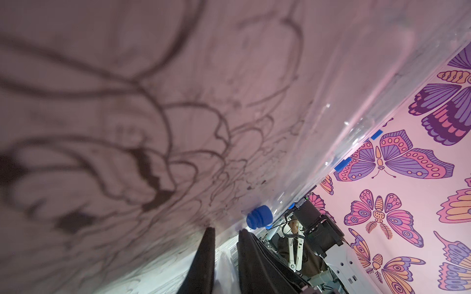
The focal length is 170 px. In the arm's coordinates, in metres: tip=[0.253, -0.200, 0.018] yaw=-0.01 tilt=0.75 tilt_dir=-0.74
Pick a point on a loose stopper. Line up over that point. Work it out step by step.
Loose stopper: pixel (259, 217)
Going straight down, the gripper lands at: (219, 222)
Gap right in the image ≈ 0.032 m
Gap up in the image ≈ -0.039 m, ignoring height (the point only appears above the landing spot because of the viewpoint)
Image right, in the arm's axes = (cos(yaw), sin(yaw)) = (cos(-0.01), sin(-0.01)) = (1.000, -0.010)
Image up, in the arm's axes = (-sin(yaw), cos(yaw)) = (0.010, 1.000)
Move = gap right × image right + gap up × image up = 0.032 × (1.000, -0.010) + (-0.039) × (0.010, 1.000) = (0.032, -0.039) m
Target = tip + move = (0.253, -0.200) + (0.032, -0.039) = (0.285, -0.239) m
Length of the move = √(0.032² + (-0.039)²) = 0.050 m
Lined up before the move (within 0.02 m)? 0.050 ≥ 0.02, so no
